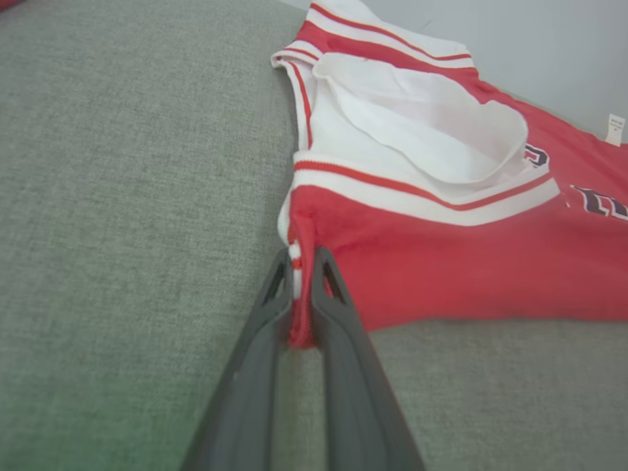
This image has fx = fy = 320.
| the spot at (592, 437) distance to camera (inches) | 5 |
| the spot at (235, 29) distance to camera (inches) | 9 |
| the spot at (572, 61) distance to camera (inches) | 22 |
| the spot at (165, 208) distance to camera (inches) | 5 |
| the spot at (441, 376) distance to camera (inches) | 5 |
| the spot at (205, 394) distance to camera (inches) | 4 |
